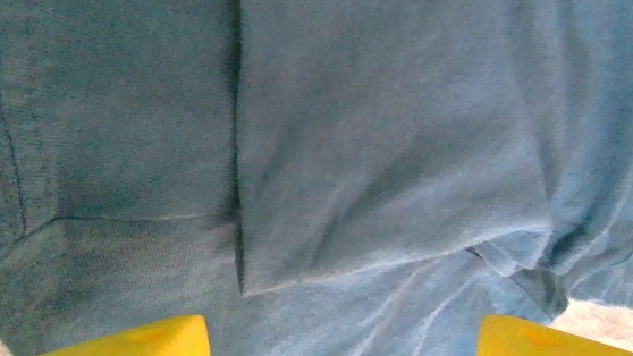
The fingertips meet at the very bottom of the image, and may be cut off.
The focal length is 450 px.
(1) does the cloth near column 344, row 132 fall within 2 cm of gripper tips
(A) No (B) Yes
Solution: A
